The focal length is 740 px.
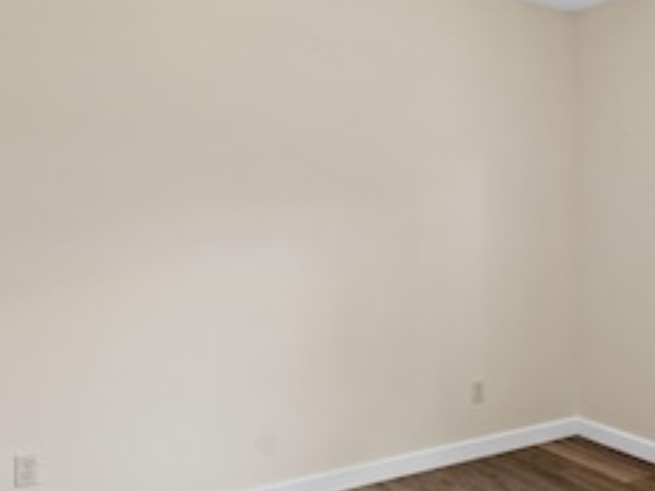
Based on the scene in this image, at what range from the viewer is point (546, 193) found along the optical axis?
414cm

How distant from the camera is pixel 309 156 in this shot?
3.62 m

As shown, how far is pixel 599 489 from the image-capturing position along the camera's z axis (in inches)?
133

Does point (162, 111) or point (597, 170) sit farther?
point (597, 170)

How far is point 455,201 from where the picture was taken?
392cm

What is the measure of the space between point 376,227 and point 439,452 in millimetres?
1218

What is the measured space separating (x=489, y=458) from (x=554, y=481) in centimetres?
48

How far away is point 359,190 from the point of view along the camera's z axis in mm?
3722

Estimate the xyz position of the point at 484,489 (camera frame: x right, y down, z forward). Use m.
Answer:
(0.76, 1.16, 3.53)

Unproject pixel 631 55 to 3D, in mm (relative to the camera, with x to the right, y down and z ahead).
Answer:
(1641, -1046, 3735)

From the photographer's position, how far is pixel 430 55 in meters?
3.83

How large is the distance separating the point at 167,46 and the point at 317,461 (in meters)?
1.96

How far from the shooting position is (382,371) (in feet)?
12.4

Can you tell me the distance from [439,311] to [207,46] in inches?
66.1

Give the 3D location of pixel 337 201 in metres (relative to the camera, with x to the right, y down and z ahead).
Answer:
(0.08, -0.21, 3.68)

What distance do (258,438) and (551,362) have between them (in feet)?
5.54

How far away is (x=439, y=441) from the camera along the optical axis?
3.92 m

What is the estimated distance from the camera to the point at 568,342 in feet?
13.8

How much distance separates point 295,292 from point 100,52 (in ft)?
4.15

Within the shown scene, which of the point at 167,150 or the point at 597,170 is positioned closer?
the point at 167,150
